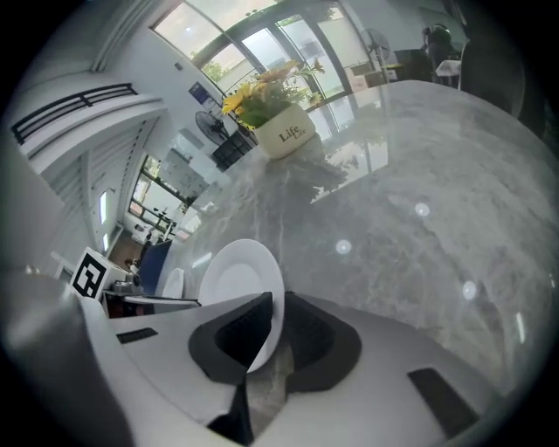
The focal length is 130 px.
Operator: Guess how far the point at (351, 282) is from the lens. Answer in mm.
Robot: 87 millimeters from the camera.
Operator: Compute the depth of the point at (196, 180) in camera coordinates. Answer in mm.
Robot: Maybe 2816 millimeters.
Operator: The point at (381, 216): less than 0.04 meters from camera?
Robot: no
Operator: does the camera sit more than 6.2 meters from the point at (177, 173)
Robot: no
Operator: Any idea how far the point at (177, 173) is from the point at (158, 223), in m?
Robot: 2.531 meters
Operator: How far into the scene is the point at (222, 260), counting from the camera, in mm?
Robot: Estimated at 158 millimeters.
